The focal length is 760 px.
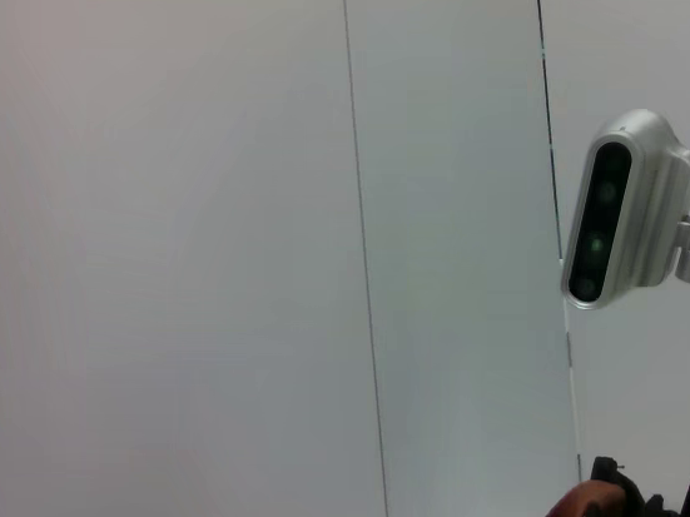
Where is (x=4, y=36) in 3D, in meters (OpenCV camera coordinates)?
(-0.209, -0.136, 0.468)

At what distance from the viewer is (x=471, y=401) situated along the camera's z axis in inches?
30.76

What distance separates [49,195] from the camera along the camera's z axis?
0.48 meters

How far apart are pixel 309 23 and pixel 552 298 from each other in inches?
17.49

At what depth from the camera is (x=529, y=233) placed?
873 millimetres

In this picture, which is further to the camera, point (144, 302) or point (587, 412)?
point (587, 412)

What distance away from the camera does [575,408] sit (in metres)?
0.93

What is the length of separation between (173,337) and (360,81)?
296mm

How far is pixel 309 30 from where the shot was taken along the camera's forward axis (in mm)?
650

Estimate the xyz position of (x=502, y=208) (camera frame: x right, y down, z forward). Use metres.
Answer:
(0.171, -0.054, 0.840)

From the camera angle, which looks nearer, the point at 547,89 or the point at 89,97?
the point at 89,97

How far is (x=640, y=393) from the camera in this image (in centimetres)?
90.1

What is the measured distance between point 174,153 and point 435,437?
0.38 m

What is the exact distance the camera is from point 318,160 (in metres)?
0.65

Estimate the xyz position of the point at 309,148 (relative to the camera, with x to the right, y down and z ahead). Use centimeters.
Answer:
(-3.0, -9.3, 64.3)

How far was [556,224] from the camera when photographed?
918 mm

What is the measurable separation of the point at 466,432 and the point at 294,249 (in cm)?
28.7

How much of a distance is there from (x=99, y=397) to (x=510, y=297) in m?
0.49

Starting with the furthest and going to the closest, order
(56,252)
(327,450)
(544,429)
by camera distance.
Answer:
(544,429) → (327,450) → (56,252)

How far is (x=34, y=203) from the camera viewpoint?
18.70 inches

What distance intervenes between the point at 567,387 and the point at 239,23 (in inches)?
22.73

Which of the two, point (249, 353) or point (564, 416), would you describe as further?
point (564, 416)

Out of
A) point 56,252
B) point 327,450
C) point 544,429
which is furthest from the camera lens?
point 544,429
